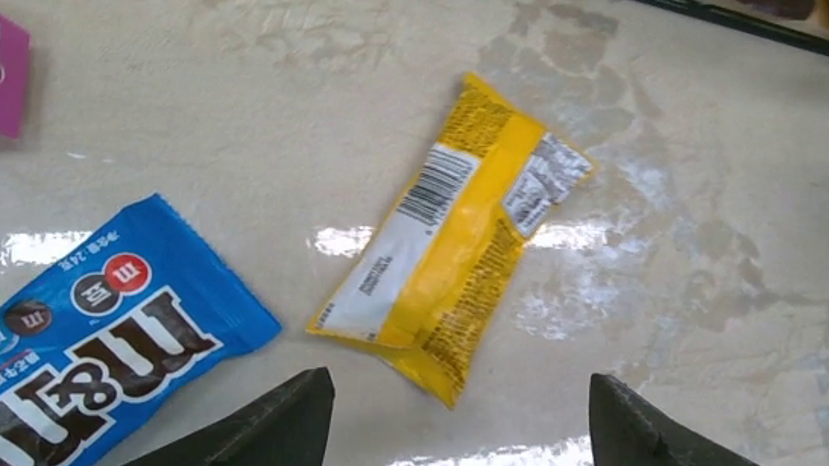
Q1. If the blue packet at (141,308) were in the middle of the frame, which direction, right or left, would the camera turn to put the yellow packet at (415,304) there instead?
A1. Right.

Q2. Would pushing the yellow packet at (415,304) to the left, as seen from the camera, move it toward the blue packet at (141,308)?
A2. Yes.

